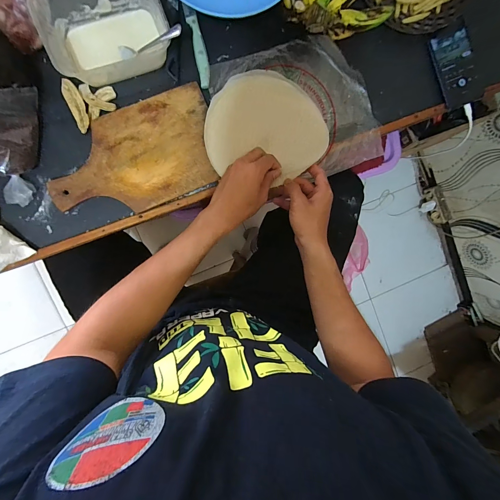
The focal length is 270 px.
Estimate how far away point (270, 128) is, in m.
0.437
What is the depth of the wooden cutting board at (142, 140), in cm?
46.4
